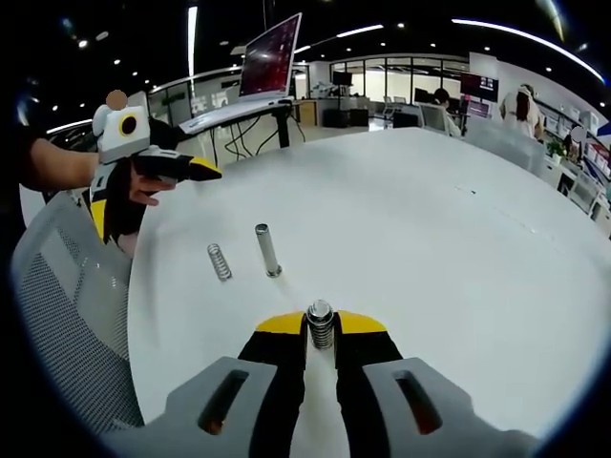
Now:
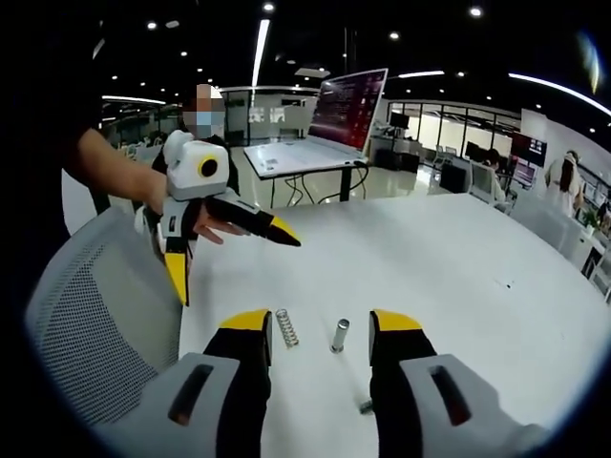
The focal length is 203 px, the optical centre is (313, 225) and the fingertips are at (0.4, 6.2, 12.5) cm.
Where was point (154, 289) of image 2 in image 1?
[107, 268]
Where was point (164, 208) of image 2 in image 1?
[95, 174]
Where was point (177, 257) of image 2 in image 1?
[98, 204]
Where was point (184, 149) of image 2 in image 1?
[108, 117]
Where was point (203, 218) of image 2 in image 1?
[135, 181]
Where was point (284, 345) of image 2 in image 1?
[217, 280]
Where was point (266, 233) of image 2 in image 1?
[188, 173]
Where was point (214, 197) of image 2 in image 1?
[139, 154]
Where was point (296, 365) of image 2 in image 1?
[229, 297]
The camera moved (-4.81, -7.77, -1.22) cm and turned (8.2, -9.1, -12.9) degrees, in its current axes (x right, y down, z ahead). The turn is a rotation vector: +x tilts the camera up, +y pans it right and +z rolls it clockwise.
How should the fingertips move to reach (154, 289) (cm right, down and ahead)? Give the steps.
Same point in image 1: (107, 268)
Lens distortion: too large to triangulate
Depth by eye ≈ 20.6 cm
Right of the camera ≈ -22.2 cm
Down from the camera ≈ 8.9 cm
Offset = (right, down, depth) - fingertips = (-22.2, 8.9, 20.6) - (0.4, 6.2, 12.5) = (-22.6, 2.7, 8.1) cm
Between the fingers? no
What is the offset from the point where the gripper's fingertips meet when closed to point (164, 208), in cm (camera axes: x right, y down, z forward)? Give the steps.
Same point in image 1: (95, 174)
Lens distortion: too large to triangulate
Depth by eye ≈ 18.6 cm
Right of the camera ≈ -17.1 cm
Down from the camera ≈ -1.9 cm
Offset = (right, down, depth) - fingertips = (-17.1, -1.9, 18.6) - (0.4, 6.2, 12.5) = (-17.5, -8.1, 6.1) cm
Between the fingers? no
